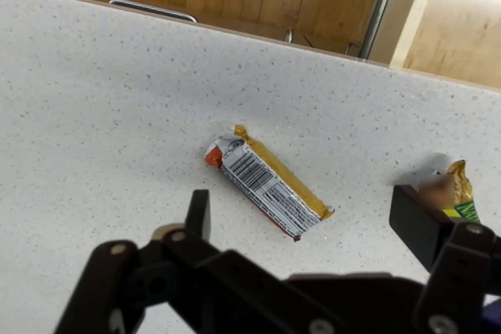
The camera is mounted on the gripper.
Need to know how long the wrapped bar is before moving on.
My estimate is 11.5cm.
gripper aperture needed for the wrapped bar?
It measures about 4.3cm.
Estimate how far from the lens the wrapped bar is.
Approximately 29.0cm.
